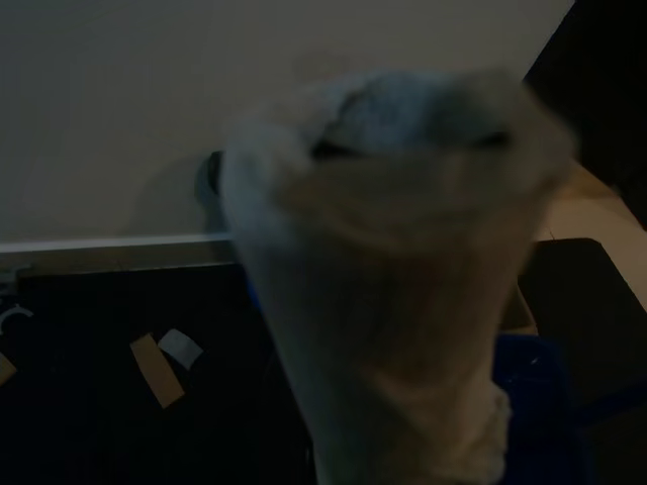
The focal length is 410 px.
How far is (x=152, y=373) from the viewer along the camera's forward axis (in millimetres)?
792

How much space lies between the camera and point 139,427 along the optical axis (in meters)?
0.745

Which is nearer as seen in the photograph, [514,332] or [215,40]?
[215,40]

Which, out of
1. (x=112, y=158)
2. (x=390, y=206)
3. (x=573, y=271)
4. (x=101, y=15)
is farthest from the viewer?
(x=573, y=271)

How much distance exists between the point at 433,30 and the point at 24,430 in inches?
36.55

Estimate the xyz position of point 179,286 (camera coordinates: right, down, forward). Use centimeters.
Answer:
(-32.2, 9.7, 89.8)

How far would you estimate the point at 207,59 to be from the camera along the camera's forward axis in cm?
53.8

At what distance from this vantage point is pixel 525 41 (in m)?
0.602

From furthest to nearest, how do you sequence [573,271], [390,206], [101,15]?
[573,271] → [101,15] → [390,206]

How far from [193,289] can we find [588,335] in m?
0.946

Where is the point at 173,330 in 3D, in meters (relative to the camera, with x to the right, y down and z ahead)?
(-0.314, 0.182, 0.841)

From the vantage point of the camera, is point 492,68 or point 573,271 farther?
point 573,271

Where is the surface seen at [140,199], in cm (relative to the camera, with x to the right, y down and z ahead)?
(-34.2, -7.7, 75.2)

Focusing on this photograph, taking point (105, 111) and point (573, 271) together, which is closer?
point (105, 111)

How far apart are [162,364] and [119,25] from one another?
1.951 feet

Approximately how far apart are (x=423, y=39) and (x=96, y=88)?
0.447 metres

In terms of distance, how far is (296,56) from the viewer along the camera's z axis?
1.833 feet

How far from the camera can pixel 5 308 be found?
0.814m

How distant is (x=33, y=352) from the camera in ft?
2.574

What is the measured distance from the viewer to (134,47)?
0.510 m

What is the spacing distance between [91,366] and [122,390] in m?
0.081

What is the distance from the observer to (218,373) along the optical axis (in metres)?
0.818

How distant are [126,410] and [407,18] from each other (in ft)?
2.619
